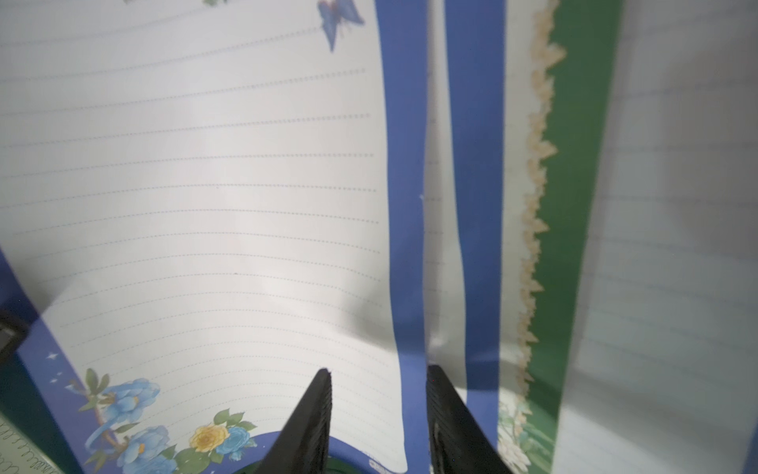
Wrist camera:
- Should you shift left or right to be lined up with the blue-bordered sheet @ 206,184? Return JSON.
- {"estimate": "left"}
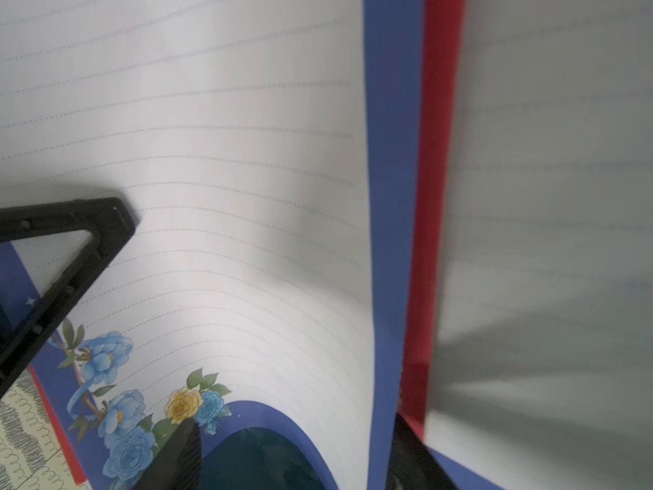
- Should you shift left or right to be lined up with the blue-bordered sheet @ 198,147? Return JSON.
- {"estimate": "left"}
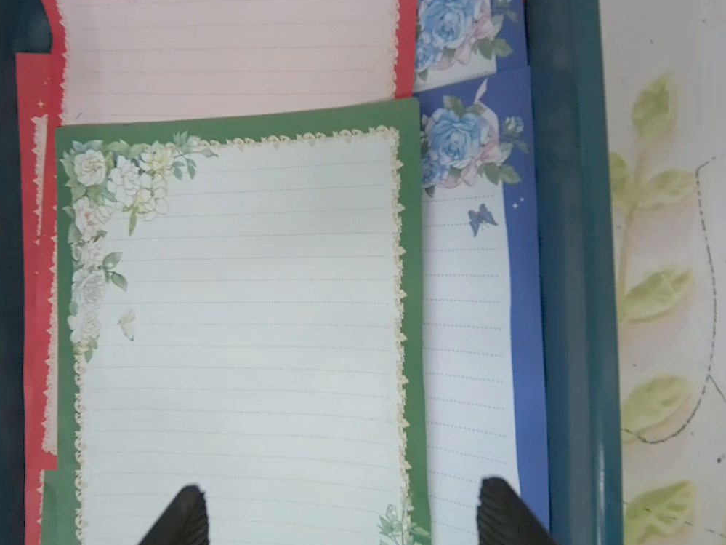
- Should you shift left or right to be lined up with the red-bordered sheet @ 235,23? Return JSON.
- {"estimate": "left"}
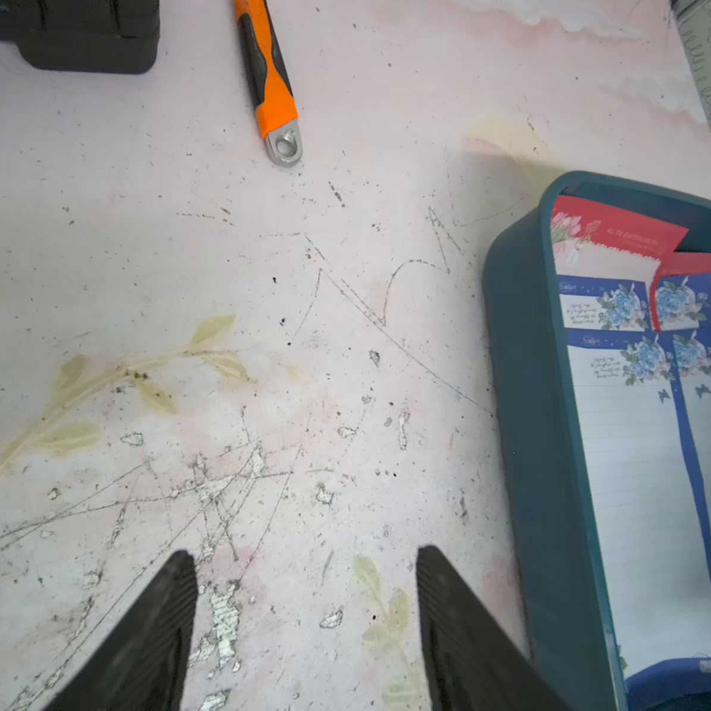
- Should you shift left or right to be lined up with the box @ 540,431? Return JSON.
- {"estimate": "right"}
